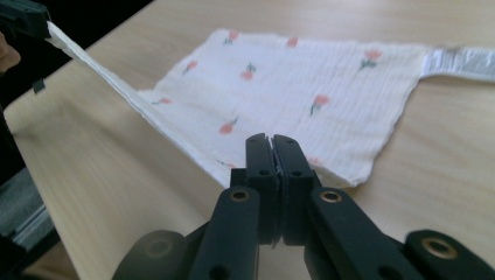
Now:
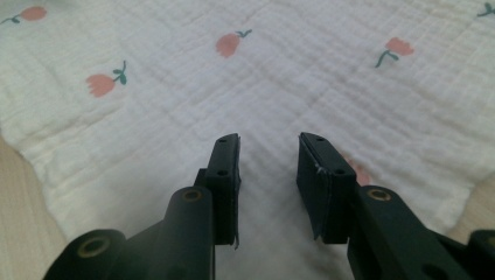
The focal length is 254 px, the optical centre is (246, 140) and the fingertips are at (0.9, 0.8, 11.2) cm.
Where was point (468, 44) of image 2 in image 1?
[358, 87]
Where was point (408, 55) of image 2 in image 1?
[327, 102]
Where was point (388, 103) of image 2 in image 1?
[322, 132]
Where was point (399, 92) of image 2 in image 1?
[326, 124]
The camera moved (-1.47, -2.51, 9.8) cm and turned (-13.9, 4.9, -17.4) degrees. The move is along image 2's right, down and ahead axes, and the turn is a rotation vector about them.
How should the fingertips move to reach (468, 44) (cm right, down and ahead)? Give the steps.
In image 1: (358, 87)
Lens distortion: small
Without the rotation = (358, 87) rotated by (13.9, -4.9, 17.4) degrees = (360, 57)
Shift in x = 360 − 468 = -108 px
Pixels from centre = 360 − 246 = 114 px
Depth = (focal length × move right − pixels from centre × move ahead) ÷ shift = (254 × (-1.47) − 114 × 9.8) ÷ (-108) = (-373.38 − 1117.2) ÷ (-108) = -1490.58 ÷ (-108) = 13.8 cm
Right of the camera ≈ 12.2 cm
Down from the camera ≈ -5.3 cm
From the fingertips = (right, down, depth) − fingertips = (12.2, -5.3, 13.8) − (0.9, 0.8, 11.2) = (11.3, -6.1, 2.6) cm
Would closing now pinch that exact spot? no
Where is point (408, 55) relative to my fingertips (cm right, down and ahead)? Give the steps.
In image 1: (327, 102)
Lens distortion: small
Without the rotation = (327, 102) rotated by (13.9, -4.9, 17.4) degrees = (325, 63)
Shift in x = 325 − 408 = -83 px
Pixels from centre = 325 − 246 = 79 px
Depth = (focal length × move right − pixels from centre × move ahead) ÷ shift = (254 × (-1.47) − 79 × 9.8) ÷ (-83) = (-373.38 − 774.2) ÷ (-83) = -1147.58 ÷ (-83) = 13.8 cm
Right of the camera = (x − centre x) × depth ÷ focal length = (408 − 246) × 13.8 ÷ 254 = 8.8 cm
Down from the camera = (y − centre y) × depth ÷ focal length = (55 − 140) × 13.8 ÷ 254 = -4.6 cm
From the fingertips = (right, down, depth) − fingertips = (8.8, -4.6, 13.8) − (0.9, 0.8, 11.2) = (7.9, -5.4, 2.6) cm
Would closing now pinch that exact spot? no
